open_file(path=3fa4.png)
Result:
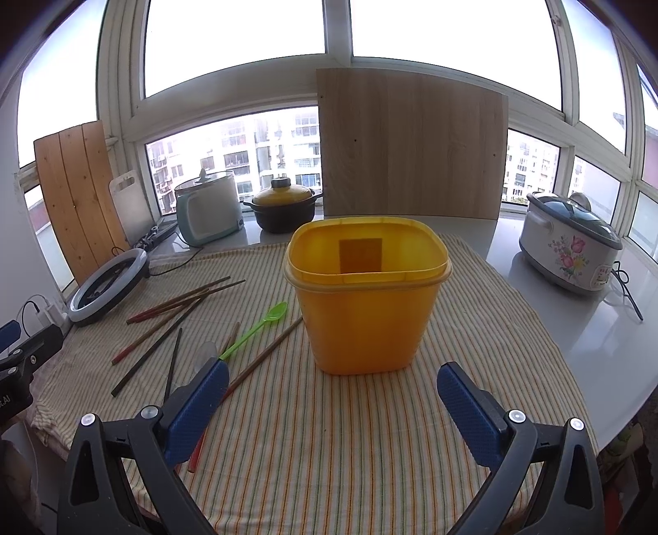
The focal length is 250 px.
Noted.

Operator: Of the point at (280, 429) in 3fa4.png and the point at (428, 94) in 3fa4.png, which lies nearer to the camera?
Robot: Closer: the point at (280, 429) in 3fa4.png
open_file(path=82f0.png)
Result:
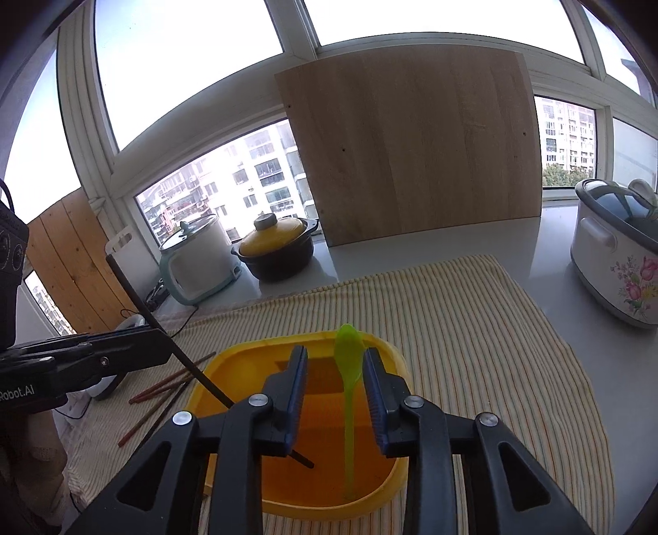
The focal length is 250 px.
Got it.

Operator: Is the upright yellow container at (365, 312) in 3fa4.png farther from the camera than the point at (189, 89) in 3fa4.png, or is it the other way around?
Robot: The farther one is the point at (189, 89) in 3fa4.png.
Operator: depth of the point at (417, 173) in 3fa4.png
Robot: That's 610 mm.
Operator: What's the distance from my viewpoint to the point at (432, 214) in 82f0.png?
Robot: The depth is 510 mm.
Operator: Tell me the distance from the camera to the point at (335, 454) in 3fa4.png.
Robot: The camera is 198 mm from the point at (335, 454) in 3fa4.png.
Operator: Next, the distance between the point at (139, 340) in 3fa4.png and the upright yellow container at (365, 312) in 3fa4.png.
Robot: Straight line: 350 mm.
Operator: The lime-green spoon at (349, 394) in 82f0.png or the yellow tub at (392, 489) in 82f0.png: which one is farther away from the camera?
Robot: I'd go with the lime-green spoon.
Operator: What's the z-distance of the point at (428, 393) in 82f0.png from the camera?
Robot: Approximately 245 mm.
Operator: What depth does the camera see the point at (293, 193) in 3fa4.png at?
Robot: It's 565 mm away.
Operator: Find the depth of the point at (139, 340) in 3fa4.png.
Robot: Looks like 305 mm.
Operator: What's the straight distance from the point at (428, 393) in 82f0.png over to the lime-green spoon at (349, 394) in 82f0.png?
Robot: I'd say 129 mm.
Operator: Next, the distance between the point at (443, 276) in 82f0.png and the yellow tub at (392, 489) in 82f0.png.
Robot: Close to 352 mm.
